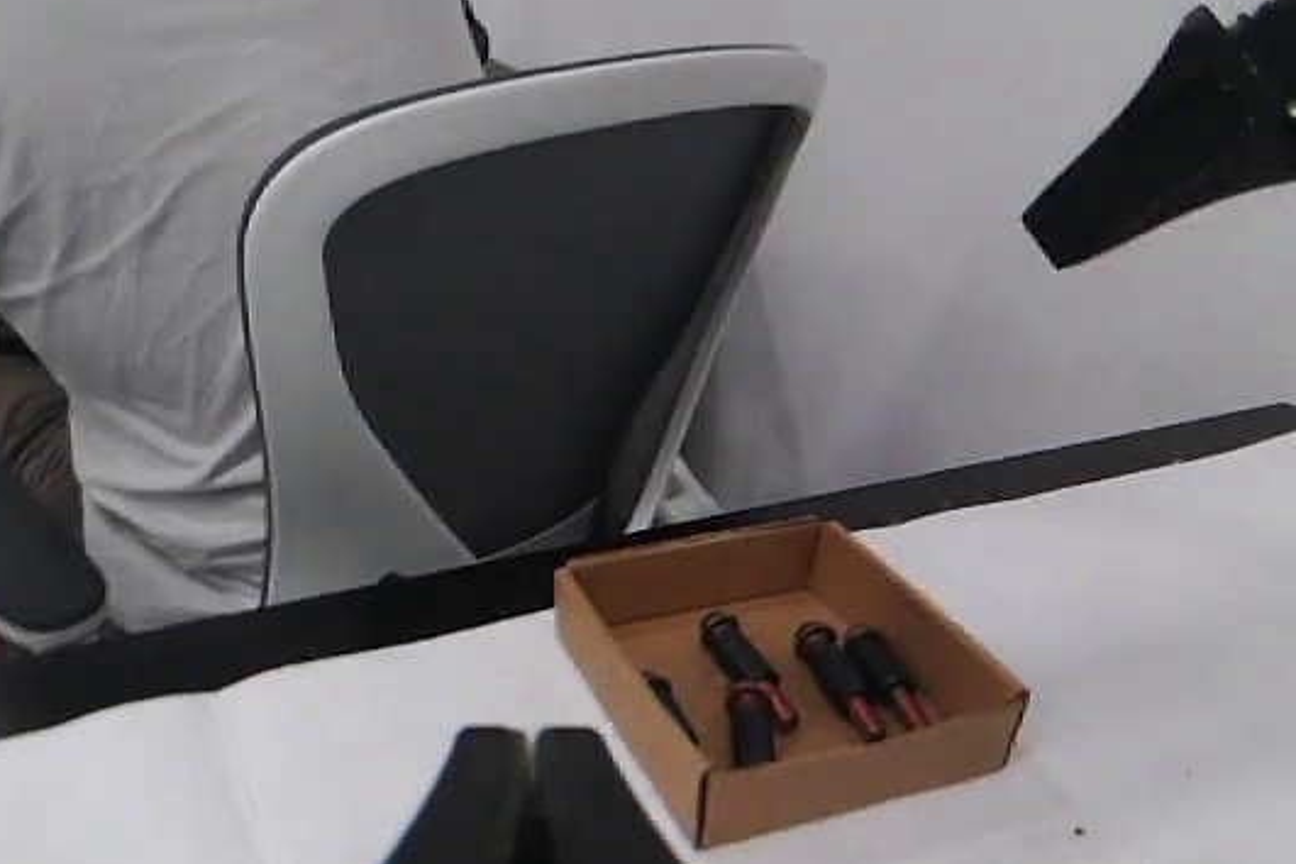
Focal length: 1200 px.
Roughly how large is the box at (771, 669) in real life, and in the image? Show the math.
Actual span ≈ 16.1 cm
Edge pixels: (609, 713), (951, 622)
Span in the image = √((951 - 609)² + (713 - 622)²) = 354 px
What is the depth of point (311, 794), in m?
0.499
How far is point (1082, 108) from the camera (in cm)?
97.3
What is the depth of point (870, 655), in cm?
55.8
